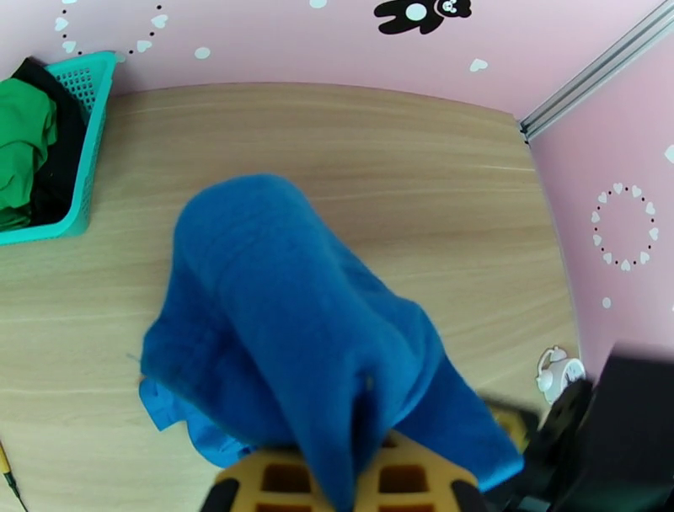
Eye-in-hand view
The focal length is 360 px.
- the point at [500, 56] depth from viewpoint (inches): 18.9
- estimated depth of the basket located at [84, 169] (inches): 11.0
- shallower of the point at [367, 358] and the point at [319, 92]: point at [367, 358]
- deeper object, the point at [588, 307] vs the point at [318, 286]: point at [588, 307]
